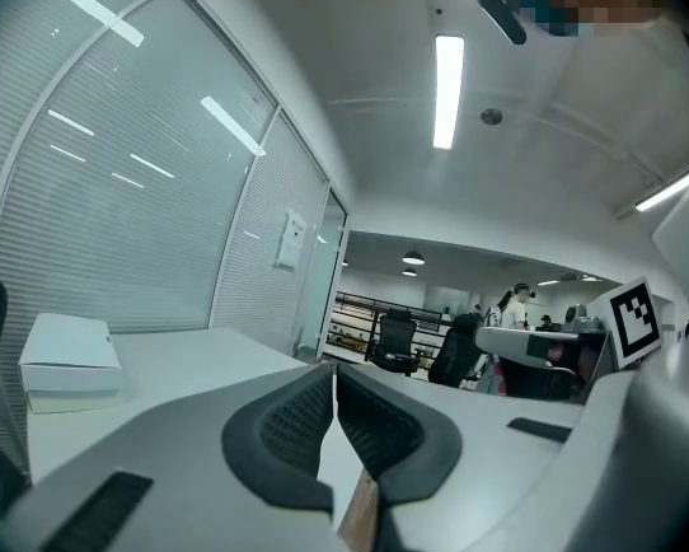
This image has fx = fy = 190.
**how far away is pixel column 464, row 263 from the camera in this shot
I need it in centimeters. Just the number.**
422.7

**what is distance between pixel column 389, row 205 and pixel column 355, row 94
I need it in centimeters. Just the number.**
177.0

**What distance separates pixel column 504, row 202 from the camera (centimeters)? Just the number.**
256.2

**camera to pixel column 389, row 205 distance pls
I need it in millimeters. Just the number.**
3115

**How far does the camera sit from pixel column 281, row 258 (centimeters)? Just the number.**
164.3

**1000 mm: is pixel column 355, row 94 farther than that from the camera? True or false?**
True

